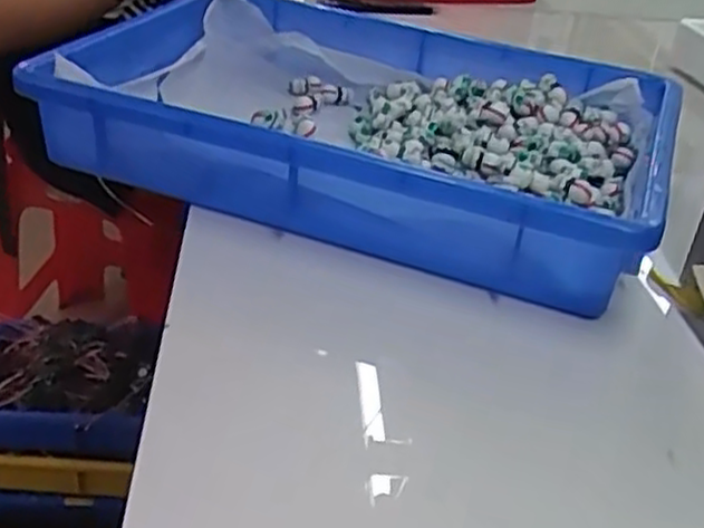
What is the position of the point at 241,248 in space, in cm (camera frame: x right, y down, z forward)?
(-6.4, -0.9, 47.1)

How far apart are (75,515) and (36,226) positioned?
0.53 metres

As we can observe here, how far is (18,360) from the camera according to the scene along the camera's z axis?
1.12 m

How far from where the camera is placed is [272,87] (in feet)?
2.08

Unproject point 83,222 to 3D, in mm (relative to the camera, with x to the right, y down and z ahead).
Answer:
(-474, -73, 1436)

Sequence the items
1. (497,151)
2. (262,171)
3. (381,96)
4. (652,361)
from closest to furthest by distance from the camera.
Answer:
(652,361) → (262,171) → (497,151) → (381,96)

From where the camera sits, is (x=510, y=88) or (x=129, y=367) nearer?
(x=510, y=88)

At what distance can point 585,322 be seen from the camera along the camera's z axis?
0.42 meters

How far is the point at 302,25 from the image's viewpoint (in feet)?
2.06

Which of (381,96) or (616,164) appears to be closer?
(616,164)

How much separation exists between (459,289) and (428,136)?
0.13 meters

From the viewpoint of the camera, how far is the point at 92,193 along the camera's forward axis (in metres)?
1.13

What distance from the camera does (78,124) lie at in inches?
18.46

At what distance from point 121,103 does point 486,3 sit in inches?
21.82

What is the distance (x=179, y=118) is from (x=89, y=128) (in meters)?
0.06

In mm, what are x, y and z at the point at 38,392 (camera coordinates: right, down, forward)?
(-410, 168, 1070)

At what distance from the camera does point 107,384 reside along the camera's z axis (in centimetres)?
108.8

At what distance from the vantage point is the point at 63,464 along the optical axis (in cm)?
103.4

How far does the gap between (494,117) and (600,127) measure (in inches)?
2.82

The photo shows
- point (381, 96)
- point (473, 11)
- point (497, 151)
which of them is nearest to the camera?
point (497, 151)

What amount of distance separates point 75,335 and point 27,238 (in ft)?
1.03

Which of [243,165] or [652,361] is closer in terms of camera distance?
[652,361]

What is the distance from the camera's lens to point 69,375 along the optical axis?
1093mm
